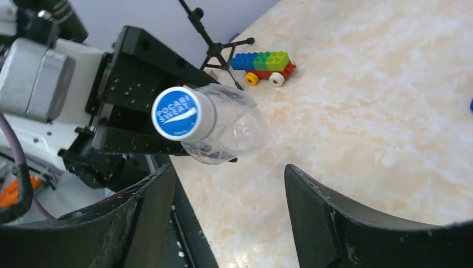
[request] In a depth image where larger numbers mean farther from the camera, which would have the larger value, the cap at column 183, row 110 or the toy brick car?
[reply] The toy brick car
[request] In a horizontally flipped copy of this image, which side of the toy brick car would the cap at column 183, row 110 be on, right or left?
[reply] Right
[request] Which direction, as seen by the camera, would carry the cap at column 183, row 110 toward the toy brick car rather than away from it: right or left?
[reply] Right
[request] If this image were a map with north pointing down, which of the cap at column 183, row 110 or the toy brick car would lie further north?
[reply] The cap
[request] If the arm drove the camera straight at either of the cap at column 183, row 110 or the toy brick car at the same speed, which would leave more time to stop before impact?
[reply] The toy brick car
